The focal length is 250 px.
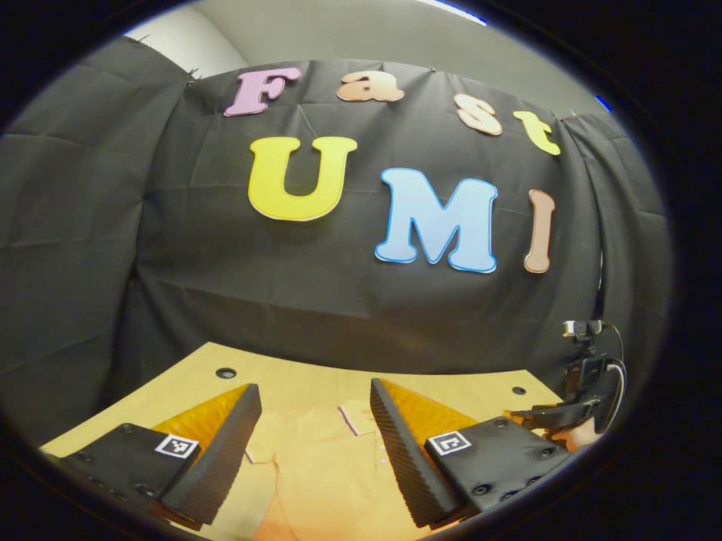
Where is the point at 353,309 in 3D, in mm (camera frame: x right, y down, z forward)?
(-22, 130, 708)

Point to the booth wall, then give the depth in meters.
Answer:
(299,300), 0.706 meters

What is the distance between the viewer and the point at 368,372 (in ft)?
2.252

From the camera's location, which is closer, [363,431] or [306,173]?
[363,431]

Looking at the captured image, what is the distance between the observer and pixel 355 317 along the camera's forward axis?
2.316 feet

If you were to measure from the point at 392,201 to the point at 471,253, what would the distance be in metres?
0.310

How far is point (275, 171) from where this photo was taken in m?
0.719

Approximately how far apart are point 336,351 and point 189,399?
458 mm

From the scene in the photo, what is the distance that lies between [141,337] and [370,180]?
117.0 centimetres

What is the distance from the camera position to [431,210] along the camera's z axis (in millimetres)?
710

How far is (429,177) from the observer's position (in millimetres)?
719

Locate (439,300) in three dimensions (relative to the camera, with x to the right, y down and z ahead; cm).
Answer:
(24.4, 10.0, 70.9)

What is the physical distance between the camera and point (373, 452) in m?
0.334

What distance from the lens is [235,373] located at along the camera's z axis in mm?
535

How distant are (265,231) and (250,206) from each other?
0.385 feet

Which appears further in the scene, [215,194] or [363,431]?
[215,194]

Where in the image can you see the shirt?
(322, 481)

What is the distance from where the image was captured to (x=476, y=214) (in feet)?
2.353

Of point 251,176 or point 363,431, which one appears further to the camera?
point 251,176
